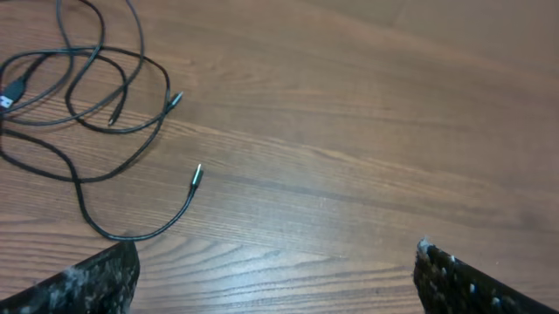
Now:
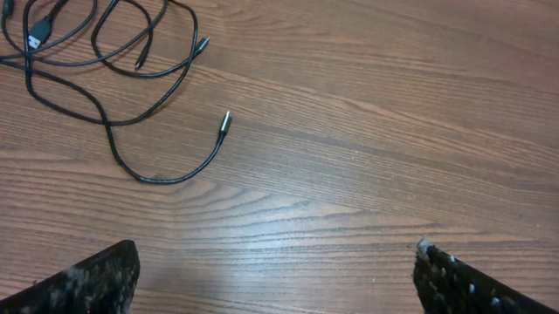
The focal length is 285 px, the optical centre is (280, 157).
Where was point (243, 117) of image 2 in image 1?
[214, 169]
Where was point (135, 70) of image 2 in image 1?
[109, 126]
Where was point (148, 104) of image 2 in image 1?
[120, 159]
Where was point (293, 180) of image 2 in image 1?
[263, 230]
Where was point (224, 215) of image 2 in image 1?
[194, 269]
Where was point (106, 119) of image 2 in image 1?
[76, 176]
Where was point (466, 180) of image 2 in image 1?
[429, 222]
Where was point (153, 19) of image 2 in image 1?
[128, 76]
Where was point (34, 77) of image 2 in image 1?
[4, 136]
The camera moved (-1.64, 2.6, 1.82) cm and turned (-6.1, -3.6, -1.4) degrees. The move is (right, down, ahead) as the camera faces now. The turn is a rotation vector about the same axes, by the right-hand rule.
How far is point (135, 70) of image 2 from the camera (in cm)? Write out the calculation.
Same point in image 1: (109, 126)
Lens distortion: small
With the camera's turn undone = (109, 126) rotated by (6.1, 3.6, 1.4) degrees = (131, 93)
Parallax in y = 93 - 70 = 23 px
Pixels from centre = 93 - 157 = -64 px
Depth = (focal length · move down - pixels from centre · move ahead) / parallax = (285 · 2.6 - (-64) · 1.82) / 23 = (741 - (-116.48)) / 23 = 857.48 / 23 = 37.3 cm
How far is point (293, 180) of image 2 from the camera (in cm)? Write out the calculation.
Same point in image 1: (263, 230)
Lens distortion: small
With the camera's turn undone = (263, 230) rotated by (6.1, 3.6, 1.4) degrees = (280, 198)
Parallax in y = 198 - 180 = 18 px
Pixels from centre = 198 - 157 = 41 px
Depth = (focal length · move down - pixels from centre · move ahead) / parallax = (285 · 2.6 - 41 · 1.82) / 18 = (741 - 74.62) / 18 = 666.38 / 18 = 37.0 cm
